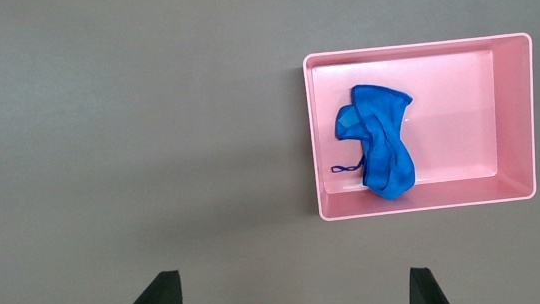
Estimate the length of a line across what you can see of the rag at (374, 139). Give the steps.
Physical size: about 16.7 cm
Endpoints: (374, 85), (374, 191)
Apparent size = 191 - 85 = 106 px
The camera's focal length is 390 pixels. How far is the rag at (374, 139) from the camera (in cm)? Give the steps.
Depth = focal length * physical size / apparent size = 390 * 16.7 / 106 = 61.4 cm
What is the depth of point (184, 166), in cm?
64.8
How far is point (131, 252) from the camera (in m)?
0.67
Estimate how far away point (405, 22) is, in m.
0.62
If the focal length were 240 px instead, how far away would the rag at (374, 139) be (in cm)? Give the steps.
Depth = focal length * physical size / apparent size = 240 * 16.7 / 106 = 37.8 cm
